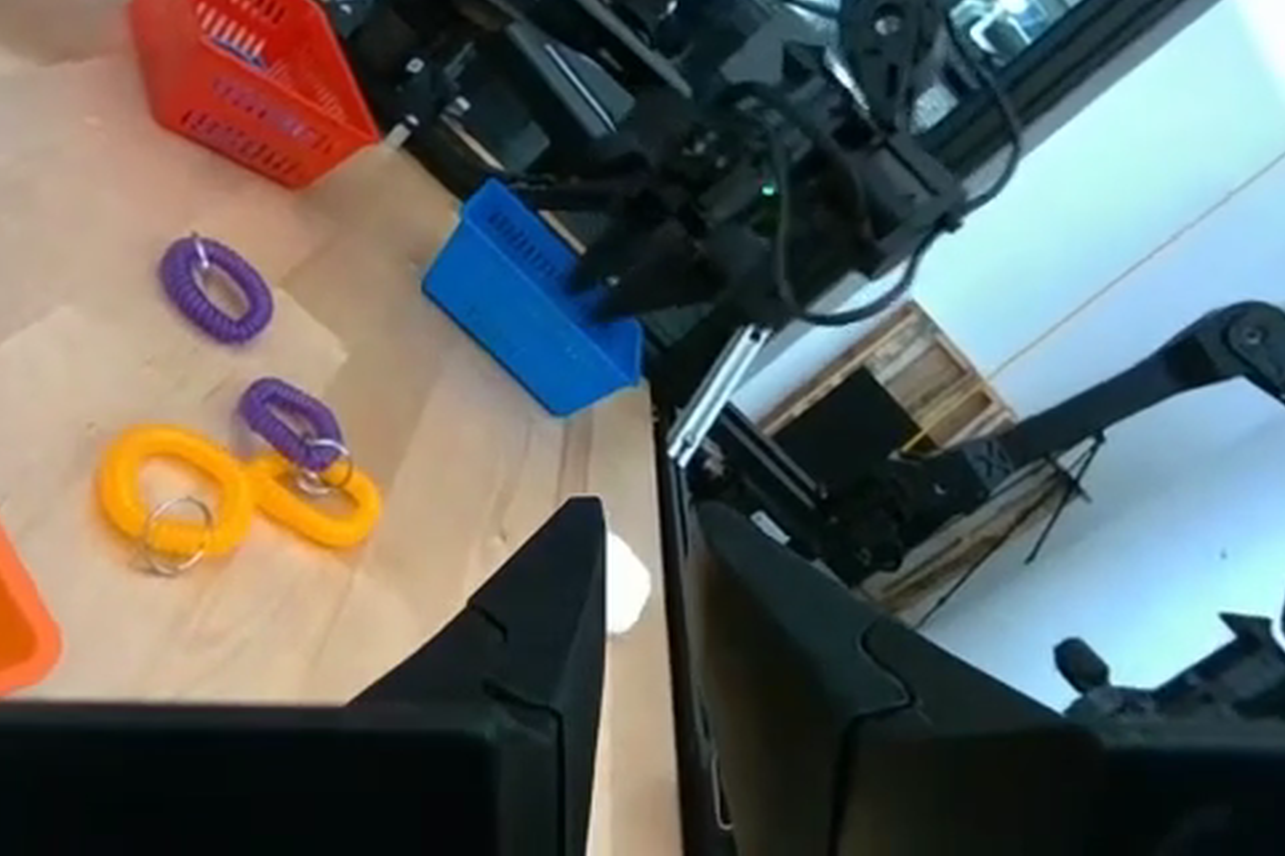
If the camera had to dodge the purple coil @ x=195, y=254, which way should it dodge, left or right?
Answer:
right
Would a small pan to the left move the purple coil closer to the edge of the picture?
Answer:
no
